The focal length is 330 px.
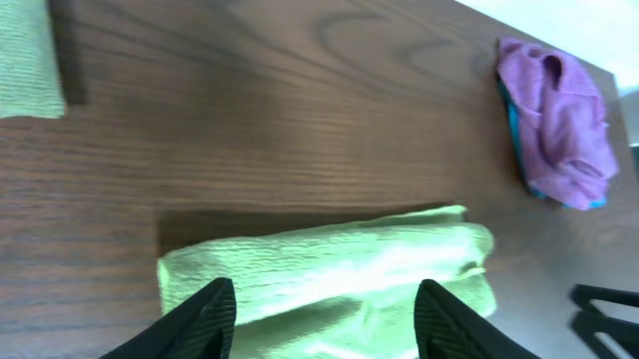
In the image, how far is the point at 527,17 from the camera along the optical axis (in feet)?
1.676

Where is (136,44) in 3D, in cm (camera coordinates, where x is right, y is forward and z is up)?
(-12.0, 20.8, 8.8)

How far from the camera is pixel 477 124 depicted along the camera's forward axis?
403 millimetres

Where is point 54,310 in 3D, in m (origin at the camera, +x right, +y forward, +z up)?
(-0.140, 0.167, -0.068)

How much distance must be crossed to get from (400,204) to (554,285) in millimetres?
305

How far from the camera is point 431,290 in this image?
0.274 ft

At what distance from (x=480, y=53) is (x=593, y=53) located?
0.393 m

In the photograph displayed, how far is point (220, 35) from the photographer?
24.0cm

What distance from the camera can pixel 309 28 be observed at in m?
0.284

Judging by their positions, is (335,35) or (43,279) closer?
(43,279)

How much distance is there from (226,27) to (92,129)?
0.119m

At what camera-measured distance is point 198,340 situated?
2.78 inches

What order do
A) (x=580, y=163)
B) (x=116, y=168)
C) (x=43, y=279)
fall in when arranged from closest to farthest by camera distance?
(x=43, y=279), (x=116, y=168), (x=580, y=163)

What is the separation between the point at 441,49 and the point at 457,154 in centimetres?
12.9

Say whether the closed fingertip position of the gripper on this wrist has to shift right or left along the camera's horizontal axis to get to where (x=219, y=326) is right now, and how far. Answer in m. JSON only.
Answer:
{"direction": "left", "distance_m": 0.025}

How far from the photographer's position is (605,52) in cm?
64.4

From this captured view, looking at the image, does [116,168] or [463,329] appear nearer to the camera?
[463,329]

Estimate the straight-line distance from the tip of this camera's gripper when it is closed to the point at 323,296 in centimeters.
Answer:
13.0

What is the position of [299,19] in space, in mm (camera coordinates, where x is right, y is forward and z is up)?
(-20, 280, 140)

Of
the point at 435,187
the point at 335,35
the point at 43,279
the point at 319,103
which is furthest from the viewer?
the point at 435,187

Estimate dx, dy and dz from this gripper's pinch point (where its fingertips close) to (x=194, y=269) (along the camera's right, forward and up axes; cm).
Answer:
(-6.6, 7.4, -1.3)

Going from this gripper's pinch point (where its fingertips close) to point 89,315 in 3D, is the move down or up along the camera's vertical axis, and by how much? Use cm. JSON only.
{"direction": "down", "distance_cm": 4.0}

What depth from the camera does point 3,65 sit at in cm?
14.6

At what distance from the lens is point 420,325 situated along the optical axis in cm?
9.0

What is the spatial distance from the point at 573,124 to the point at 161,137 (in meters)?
0.471

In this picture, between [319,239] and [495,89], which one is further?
[495,89]

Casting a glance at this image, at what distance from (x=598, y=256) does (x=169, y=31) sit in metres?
0.685
